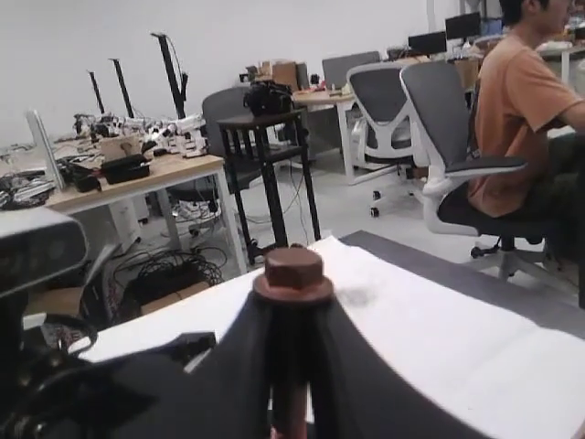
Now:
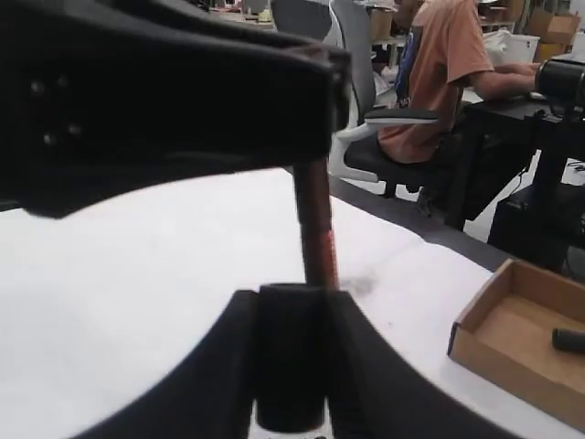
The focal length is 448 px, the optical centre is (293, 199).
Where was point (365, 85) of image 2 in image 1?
[455, 135]
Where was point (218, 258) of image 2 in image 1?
hidden
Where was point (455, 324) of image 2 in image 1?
out of view
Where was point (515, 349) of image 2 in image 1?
out of view
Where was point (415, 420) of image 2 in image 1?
on the gripper
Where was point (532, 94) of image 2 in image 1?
out of view
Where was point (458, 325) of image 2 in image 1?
out of view
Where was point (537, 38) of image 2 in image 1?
out of view
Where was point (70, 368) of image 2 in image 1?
out of view
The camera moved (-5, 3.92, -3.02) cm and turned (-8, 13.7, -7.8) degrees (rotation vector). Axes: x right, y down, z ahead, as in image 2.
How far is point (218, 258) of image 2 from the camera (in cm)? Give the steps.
In image 1: hidden, so can't triangulate
Estimated depth ~ 56.5 cm
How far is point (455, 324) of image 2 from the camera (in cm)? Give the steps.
In image 1: out of view, so can't triangulate
Estimated depth ~ 41.8 cm
